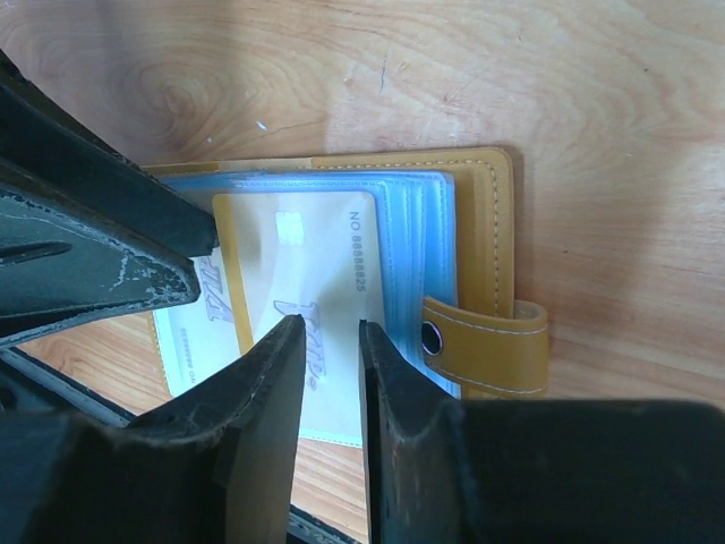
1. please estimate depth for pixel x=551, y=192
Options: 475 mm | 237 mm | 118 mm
118 mm
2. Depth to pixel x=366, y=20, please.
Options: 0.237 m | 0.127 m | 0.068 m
0.127 m
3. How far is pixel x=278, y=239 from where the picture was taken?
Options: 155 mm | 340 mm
155 mm
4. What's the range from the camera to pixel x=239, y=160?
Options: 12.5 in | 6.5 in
6.5 in
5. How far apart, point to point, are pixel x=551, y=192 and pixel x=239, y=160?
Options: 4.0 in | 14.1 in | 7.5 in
4.0 in
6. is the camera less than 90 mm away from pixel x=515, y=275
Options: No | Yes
No
